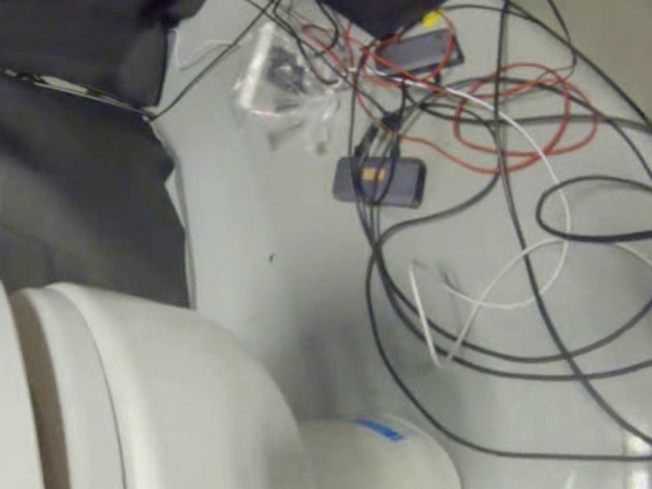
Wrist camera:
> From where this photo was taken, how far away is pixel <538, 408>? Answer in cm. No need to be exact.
37 centimetres.
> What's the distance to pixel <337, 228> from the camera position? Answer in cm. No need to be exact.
59 centimetres.
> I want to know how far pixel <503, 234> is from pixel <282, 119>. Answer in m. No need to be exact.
0.38 metres.
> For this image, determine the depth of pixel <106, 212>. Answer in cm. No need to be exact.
83 centimetres.
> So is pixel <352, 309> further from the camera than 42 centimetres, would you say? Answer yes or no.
Yes.
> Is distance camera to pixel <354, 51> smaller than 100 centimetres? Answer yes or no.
Yes.
